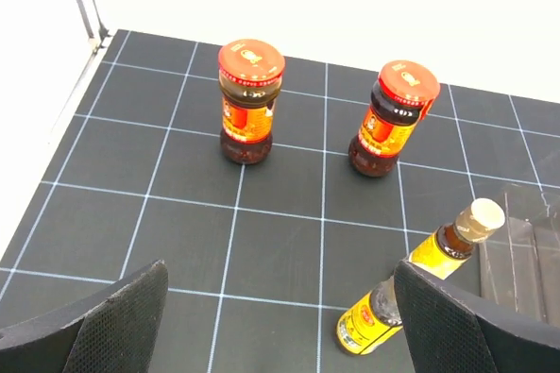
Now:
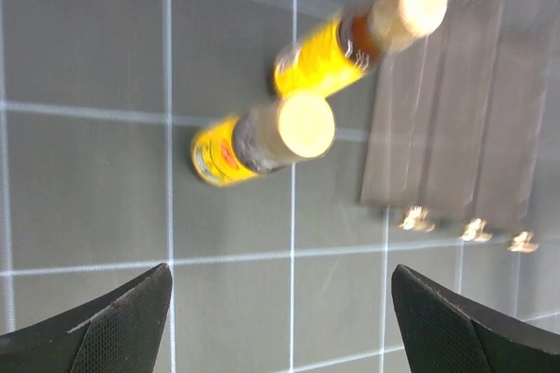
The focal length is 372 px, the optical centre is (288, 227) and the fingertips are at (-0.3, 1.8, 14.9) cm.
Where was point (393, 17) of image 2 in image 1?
[469, 221]
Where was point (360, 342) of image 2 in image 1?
out of view
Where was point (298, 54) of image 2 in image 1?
[411, 256]
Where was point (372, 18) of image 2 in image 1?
[456, 224]
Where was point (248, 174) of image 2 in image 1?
[381, 328]
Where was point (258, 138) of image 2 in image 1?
[388, 295]
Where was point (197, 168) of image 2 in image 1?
[340, 338]
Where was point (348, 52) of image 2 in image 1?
[446, 249]
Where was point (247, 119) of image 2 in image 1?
[379, 287]
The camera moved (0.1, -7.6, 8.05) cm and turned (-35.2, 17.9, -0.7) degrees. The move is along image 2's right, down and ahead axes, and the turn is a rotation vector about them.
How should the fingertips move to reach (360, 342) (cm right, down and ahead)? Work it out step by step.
In image 1: out of view, so can't triangulate
Estimated depth ≈ 37.3 cm
Right of the camera = (x - centre x) × depth / focal length = (360 - 288) × 37.3 / 372 = 7.2 cm
Down from the camera = (y - centre y) × depth / focal length = (342 - 227) × 37.3 / 372 = 11.5 cm
Offset = (right, down, depth) - fingertips = (7.2, 11.5, 37.3) - (-0.3, 1.8, 14.9) = (7.5, 9.7, 22.4) cm
Between the fingers? no
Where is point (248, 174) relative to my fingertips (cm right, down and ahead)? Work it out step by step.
In image 1: (381, 328)
Lens distortion: small
Corrected for the turn = (381, 328) rotated by (35.2, -17.9, 0.7) degrees = (260, 90)
Shift in y = 90 - 174 = -84 px
Pixels from centre = 90 - 227 = -137 px
Depth = (focal length × move down - pixels from centre × move ahead) / shift = (372 × (-7.6) - (-137) × 8.05) / (-84) = (-2827.2 - (-1102.85)) / (-84) = -1724.35 / (-84) = 20.5 cm
Right of the camera = (x - centre x) × depth / focal length = (248 - 288) × 20.5 / 372 = -2.2 cm
Down from the camera = (y - centre y) × depth / focal length = (174 - 227) × 20.5 / 372 = -2.9 cm
Offset = (right, down, depth) - fingertips = (-2.2, -2.9, 20.5) - (-0.3, 1.8, 14.9) = (-1.9, -4.7, 5.6) cm
Between the fingers? no
